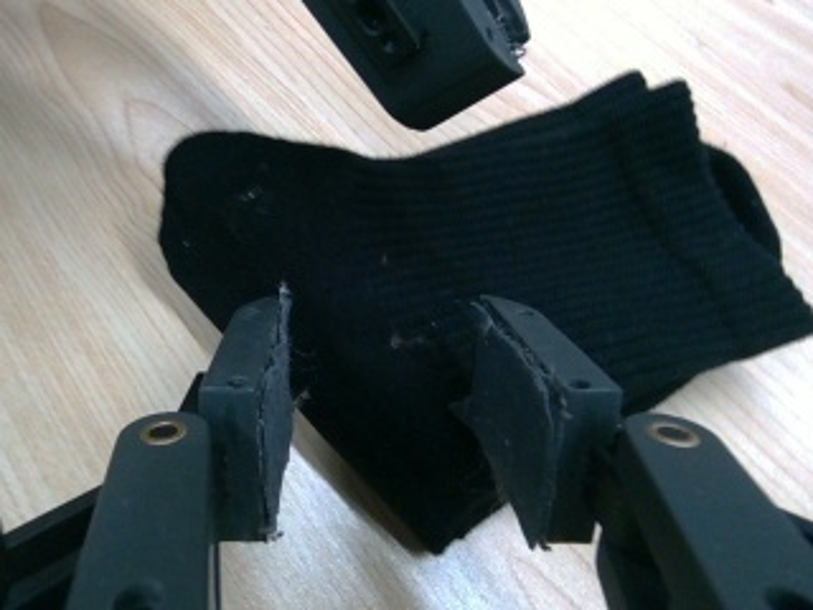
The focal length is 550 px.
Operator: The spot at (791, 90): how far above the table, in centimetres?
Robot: roughly 0.0 cm
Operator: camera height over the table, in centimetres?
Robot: roughly 12.6 cm
